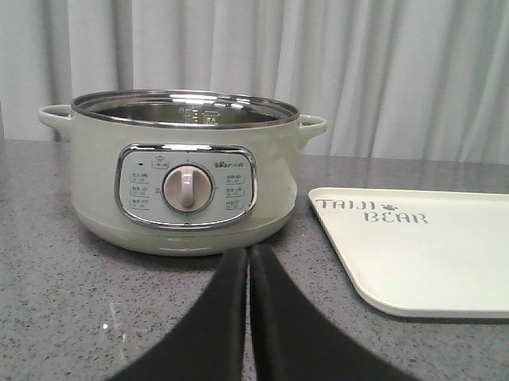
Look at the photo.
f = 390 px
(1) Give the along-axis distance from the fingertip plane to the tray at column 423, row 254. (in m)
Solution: 0.244 m
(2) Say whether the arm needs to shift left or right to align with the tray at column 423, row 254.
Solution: Right
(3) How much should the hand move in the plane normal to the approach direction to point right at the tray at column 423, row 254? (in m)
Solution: 0.186 m right, 0.154 m down
